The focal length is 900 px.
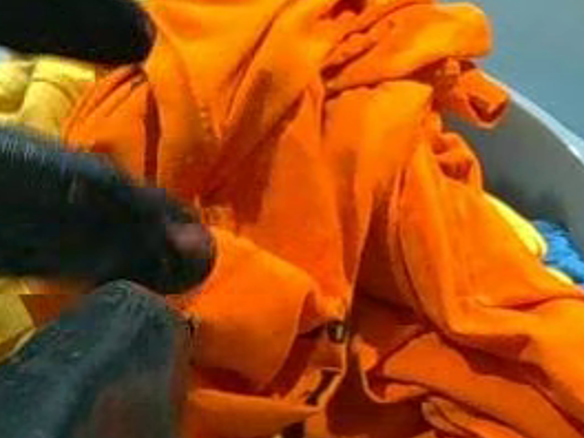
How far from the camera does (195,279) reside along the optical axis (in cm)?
19.6

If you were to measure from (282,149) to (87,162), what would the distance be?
19.3 centimetres

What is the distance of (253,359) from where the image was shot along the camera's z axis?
0.29 meters

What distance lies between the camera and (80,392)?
7.5 cm

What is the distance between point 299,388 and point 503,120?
282 millimetres

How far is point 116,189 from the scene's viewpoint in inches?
6.55

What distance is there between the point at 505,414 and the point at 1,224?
0.710 ft

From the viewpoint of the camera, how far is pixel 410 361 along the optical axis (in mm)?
352

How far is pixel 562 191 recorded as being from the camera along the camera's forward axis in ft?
1.71

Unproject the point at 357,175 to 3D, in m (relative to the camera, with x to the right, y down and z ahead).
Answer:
(0.027, -0.017, 0.373)

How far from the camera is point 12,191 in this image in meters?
0.16

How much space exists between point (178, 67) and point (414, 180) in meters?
0.11

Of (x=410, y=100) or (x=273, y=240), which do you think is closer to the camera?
(x=273, y=240)

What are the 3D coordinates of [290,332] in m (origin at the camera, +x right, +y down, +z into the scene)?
(0.000, 0.038, 0.300)

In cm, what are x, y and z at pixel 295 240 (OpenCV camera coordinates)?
(0.2, 0.9, 35.1)

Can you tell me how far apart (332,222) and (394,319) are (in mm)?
50

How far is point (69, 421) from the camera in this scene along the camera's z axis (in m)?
0.07

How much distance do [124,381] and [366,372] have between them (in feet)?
0.93

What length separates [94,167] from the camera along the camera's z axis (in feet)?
0.54

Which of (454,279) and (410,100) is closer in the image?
(454,279)
